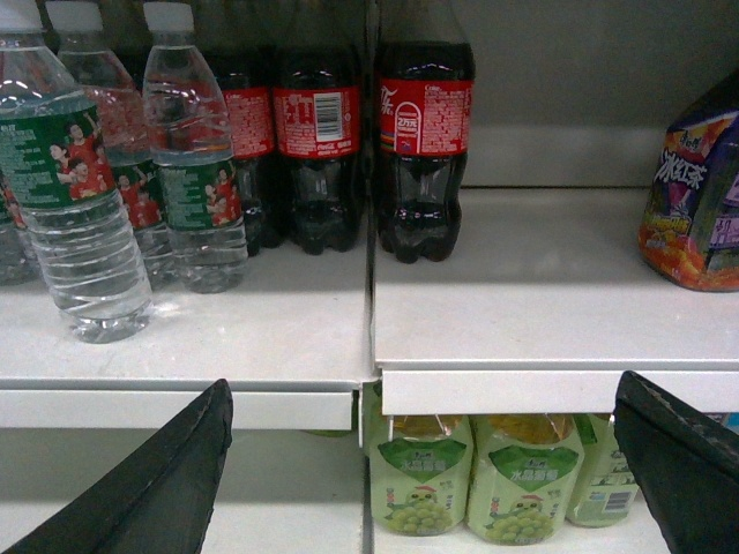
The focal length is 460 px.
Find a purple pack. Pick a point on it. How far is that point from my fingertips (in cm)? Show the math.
Where the fingertips would meet: pixel (419, 393), depth ≈ 10.1 cm
Purple pack: pixel (699, 196), depth ≈ 36.4 cm
Forward = object depth - fingertip depth = 36.4 - 10.1 = 26.3 cm
Right of the fingertips ≈ 24.6 cm
Down from the fingertips ≈ -9.6 cm
Straight-line distance = sqrt(forward^2 + right^2 + down^2) = sqrt(26.3^2 + 24.6^2 + (-9.6)^2) = 37.3 cm
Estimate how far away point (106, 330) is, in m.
0.342
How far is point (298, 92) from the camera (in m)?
0.387
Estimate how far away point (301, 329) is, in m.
0.367
